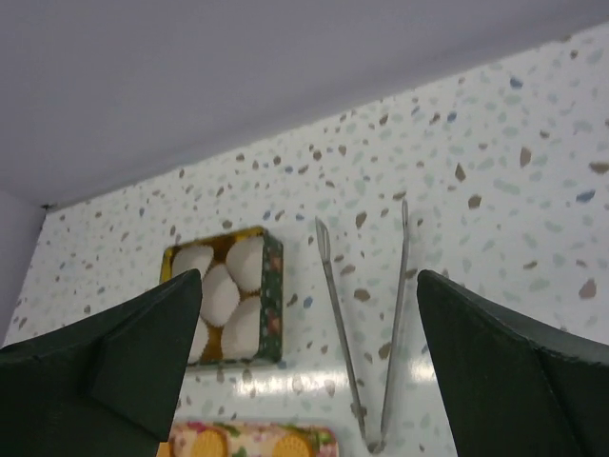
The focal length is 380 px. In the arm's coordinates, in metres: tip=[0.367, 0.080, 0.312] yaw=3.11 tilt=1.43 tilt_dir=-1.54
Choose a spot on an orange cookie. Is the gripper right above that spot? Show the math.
Orange cookie: at (210, 442)
Spot straight below the gripper: (426, 388)
Offset right in the picture ≈ -0.253 m
Offset up in the picture ≈ -0.046 m
Picture right, in the arm's axes = (cos(yaw), sin(yaw)) = (cos(3.11), sin(3.11)) = (-1.000, 0.032)
Picture up, in the arm's axes = (-sin(yaw), cos(yaw)) = (-0.032, -1.000)
Move = offset right × picture right + offset up × picture up = -0.253 × (-1.000, 0.032) + (-0.046) × (-0.032, -1.000) = (0.254, 0.038) m
Target = tip + move = (0.367, 0.080) + (0.254, 0.038) = (0.621, 0.118) m
Distance to move = √(0.254² + 0.038²) = 0.257 m
Lined up (within 0.02 m)? 0.257 ≥ 0.02, so no
